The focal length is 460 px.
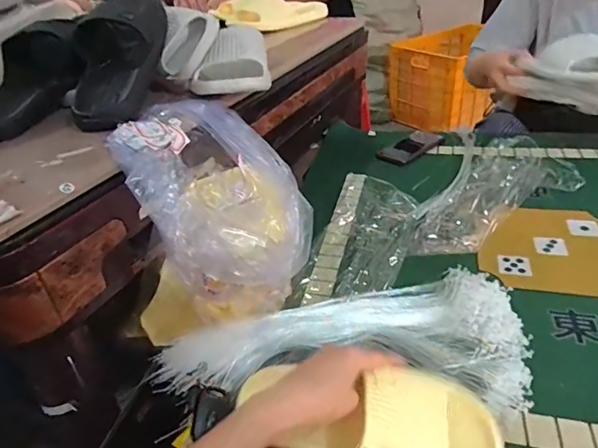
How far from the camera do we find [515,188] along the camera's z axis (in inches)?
30.89

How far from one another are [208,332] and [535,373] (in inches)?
15.06

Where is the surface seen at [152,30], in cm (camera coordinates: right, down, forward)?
(-20.4, -26.9, 63.9)

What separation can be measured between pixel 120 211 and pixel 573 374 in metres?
0.528

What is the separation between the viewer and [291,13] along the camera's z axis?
3.598 ft

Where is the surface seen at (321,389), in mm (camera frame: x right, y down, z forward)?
(19, 140, 390)

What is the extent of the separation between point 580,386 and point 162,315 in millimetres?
480

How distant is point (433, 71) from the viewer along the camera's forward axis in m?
2.416

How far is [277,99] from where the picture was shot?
74.7cm

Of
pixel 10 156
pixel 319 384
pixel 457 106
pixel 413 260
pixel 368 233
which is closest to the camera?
pixel 319 384

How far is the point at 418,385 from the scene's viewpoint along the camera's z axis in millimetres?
432

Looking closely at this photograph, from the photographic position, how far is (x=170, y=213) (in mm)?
449

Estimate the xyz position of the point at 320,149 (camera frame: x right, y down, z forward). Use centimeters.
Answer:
(5.1, -17.7, 108.8)

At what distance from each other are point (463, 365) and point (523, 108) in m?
1.093

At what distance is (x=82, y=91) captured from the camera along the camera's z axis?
59.2cm

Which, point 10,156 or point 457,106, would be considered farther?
point 457,106

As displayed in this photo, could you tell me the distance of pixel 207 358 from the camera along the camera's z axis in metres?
0.543

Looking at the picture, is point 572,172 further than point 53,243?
Yes

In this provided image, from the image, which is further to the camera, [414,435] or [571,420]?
[571,420]

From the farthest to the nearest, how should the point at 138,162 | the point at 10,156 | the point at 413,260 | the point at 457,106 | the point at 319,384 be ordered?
1. the point at 457,106
2. the point at 413,260
3. the point at 10,156
4. the point at 138,162
5. the point at 319,384

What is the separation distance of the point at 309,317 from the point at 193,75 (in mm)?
369

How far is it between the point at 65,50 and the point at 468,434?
0.666 meters

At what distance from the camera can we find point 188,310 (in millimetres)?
570
